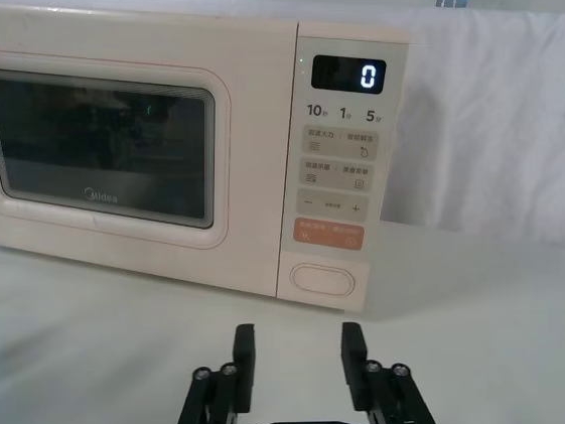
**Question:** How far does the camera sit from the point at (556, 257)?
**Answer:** 53 cm

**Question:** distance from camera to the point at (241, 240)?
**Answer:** 36 cm

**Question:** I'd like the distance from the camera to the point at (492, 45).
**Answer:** 55 cm

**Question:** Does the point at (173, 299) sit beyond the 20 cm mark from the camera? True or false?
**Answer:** True

